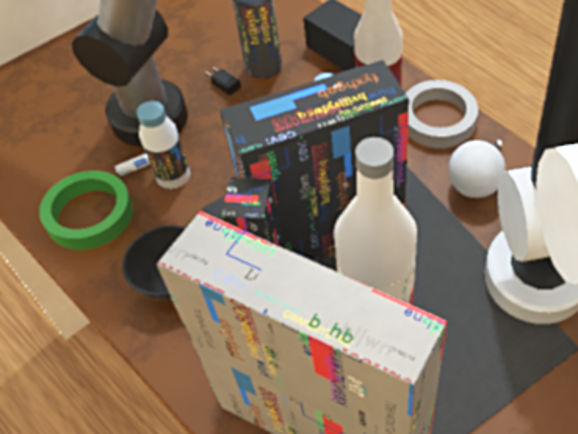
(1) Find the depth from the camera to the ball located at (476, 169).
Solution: about 88.0 cm
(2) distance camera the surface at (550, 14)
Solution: about 209.4 cm
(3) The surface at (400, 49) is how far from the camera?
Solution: about 91.4 cm
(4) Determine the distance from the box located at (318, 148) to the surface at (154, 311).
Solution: about 28.8 cm
